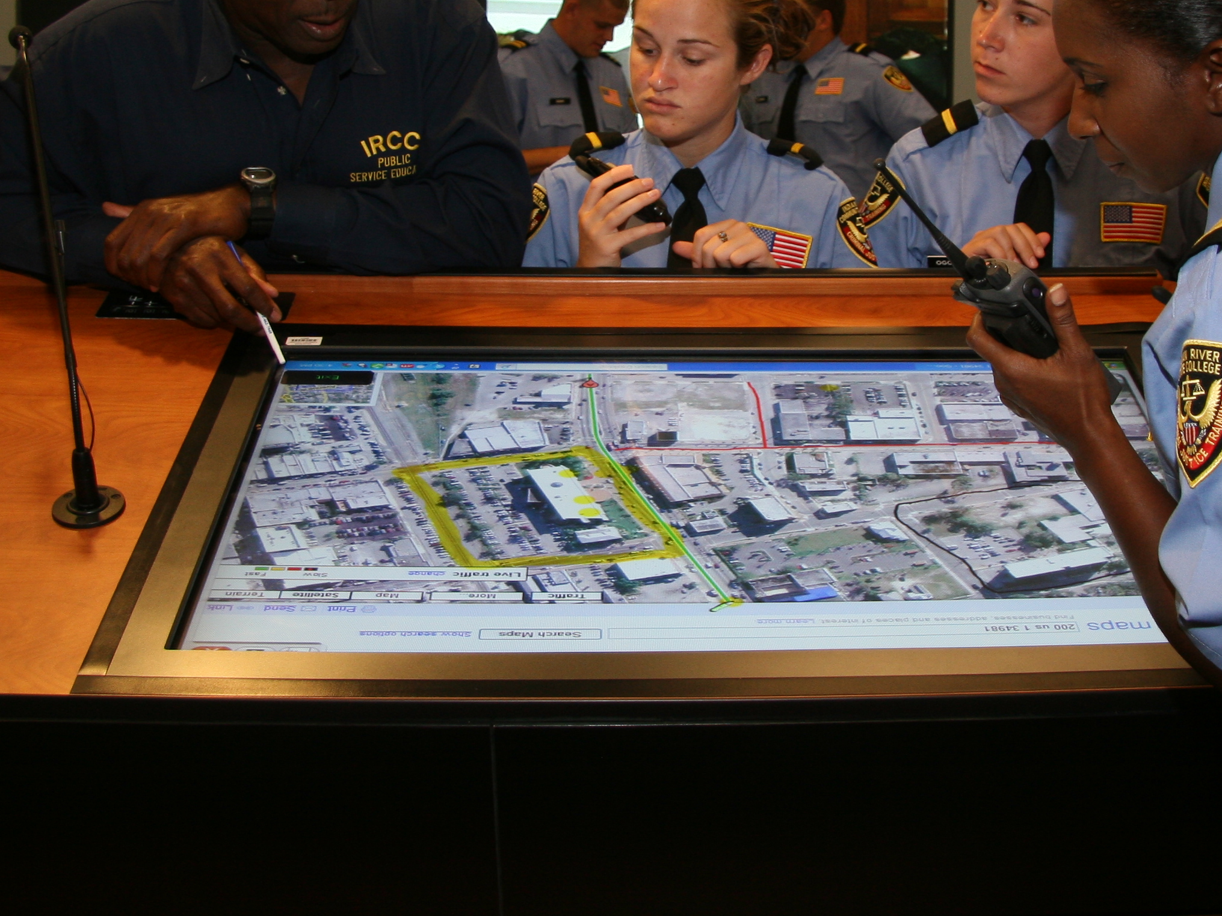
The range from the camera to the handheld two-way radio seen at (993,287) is 1.3 meters.
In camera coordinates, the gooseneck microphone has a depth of 1.4 meters.
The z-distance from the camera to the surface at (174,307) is 1.8 meters.
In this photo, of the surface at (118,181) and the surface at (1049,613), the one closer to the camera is the surface at (1049,613).
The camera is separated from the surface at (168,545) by 1.4 meters.
